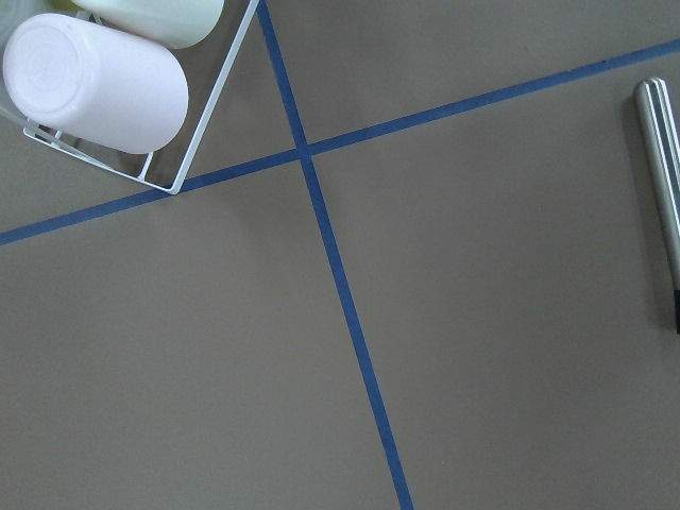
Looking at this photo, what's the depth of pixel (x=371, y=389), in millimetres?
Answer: 399 millimetres
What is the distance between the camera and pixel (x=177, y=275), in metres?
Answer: 0.405 metres
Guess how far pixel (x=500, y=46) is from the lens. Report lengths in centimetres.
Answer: 41.8 centimetres
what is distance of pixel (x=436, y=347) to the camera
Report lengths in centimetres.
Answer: 40.1 centimetres
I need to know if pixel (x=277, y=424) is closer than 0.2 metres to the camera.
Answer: no
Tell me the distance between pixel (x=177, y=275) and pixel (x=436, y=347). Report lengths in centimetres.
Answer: 21.9 centimetres
